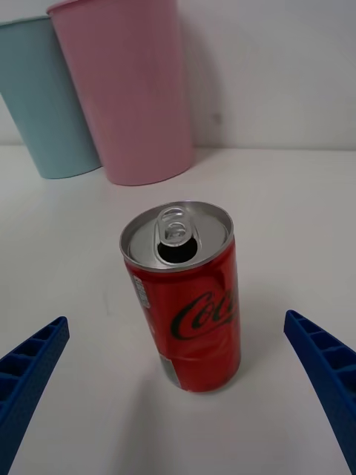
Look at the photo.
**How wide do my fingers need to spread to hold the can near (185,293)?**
Around 4.7 centimeters.

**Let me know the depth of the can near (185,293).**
Around 12.1 centimeters.

